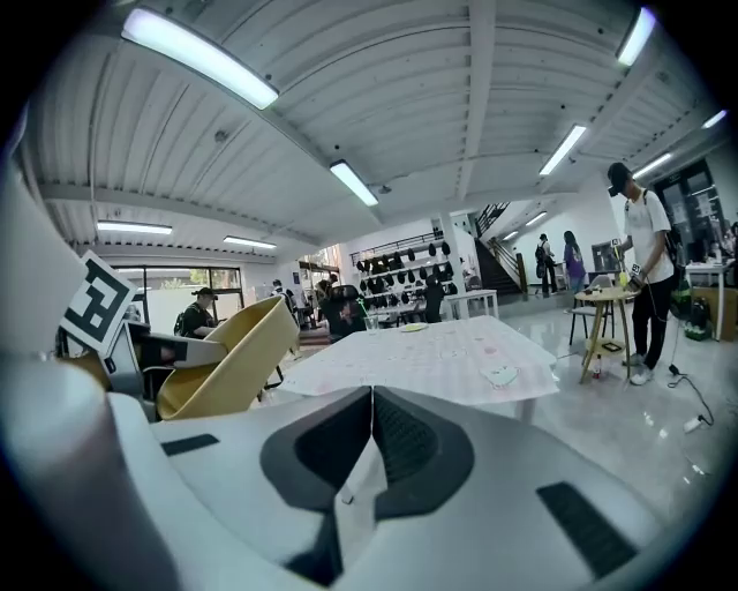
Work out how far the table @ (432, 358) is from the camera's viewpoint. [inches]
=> ~19.9 in.
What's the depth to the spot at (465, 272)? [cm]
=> ~532.1 cm.
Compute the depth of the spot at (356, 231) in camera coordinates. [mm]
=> ~4522 mm.
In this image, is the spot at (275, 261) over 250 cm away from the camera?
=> Yep.
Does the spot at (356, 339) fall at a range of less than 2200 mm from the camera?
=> Yep.
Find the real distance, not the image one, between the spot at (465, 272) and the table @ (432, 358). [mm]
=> ~5715 mm.
